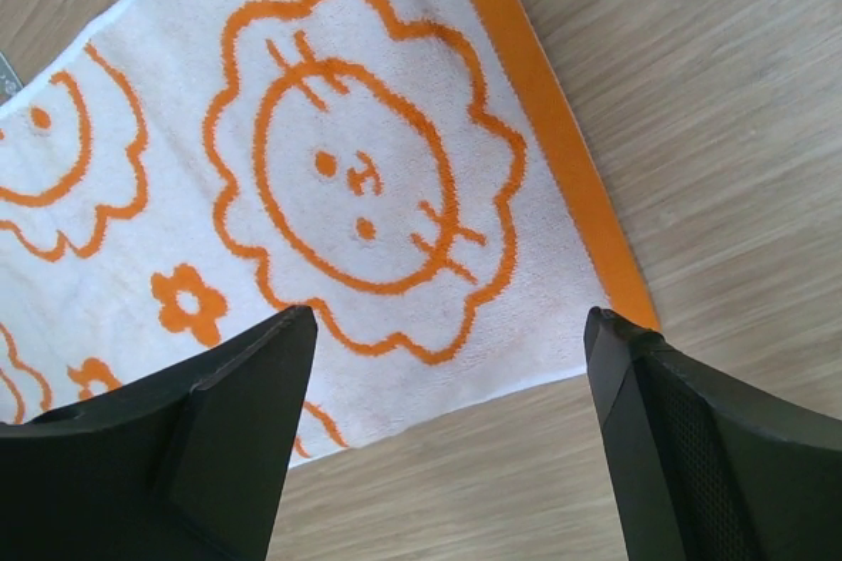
[INFO] L/R offset from the jaws to the towel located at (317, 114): Left 5.7cm
[INFO] forward gripper travel left to the towel: 11.6cm
[INFO] the grey tag sideways distance from gripper: Left 22.4cm
